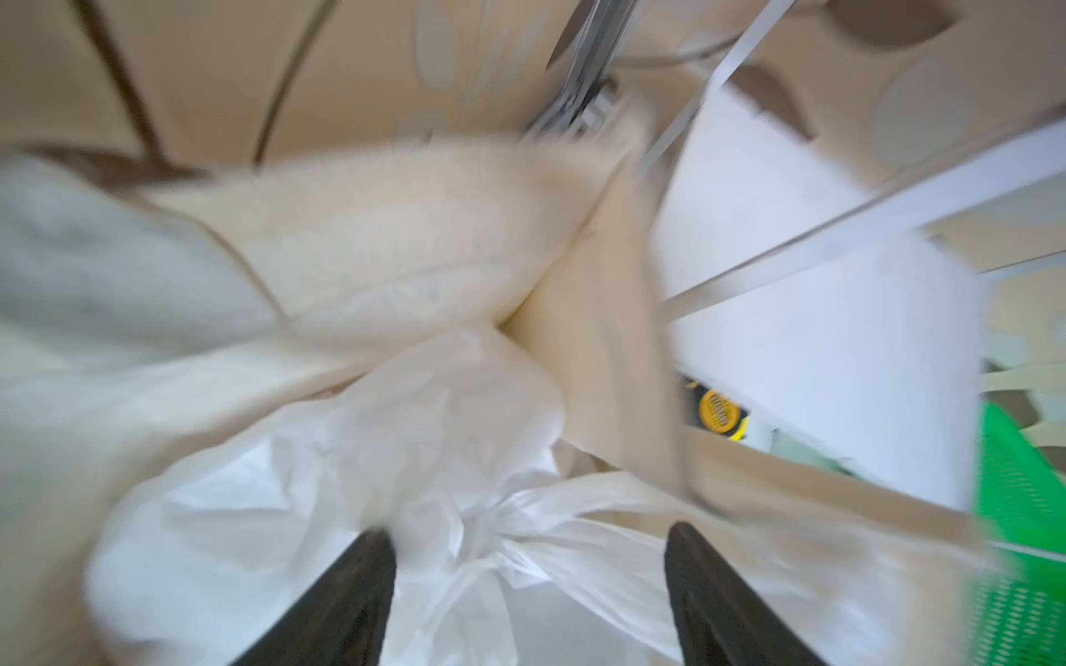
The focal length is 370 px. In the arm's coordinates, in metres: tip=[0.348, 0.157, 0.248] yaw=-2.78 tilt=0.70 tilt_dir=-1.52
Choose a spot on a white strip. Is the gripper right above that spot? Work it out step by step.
White strip: at (956, 188)
Where the gripper would land: (479, 481)
Error right in the picture ≈ 0.073 m
Error up in the picture ≈ 0.072 m
Picture right, in the arm's axes = (cos(yaw), sin(yaw)) = (cos(-2.78), sin(-2.78)) = (-0.935, -0.354)
Picture up, in the arm's axes = (-sin(yaw), cos(yaw)) = (0.354, -0.935)
Move = error right · picture right + error up · picture up = 0.073 · (-0.935, -0.354) + 0.072 · (0.354, -0.935) = (-0.043, -0.093) m
Goal = tip + move = (0.348, 0.157) + (-0.043, -0.093) = (0.305, 0.064) m
Distance to move = √((-0.043)² + (-0.093)²) = 0.102 m
Lined up (within 0.02 m)? 0.102 ≥ 0.02, so no
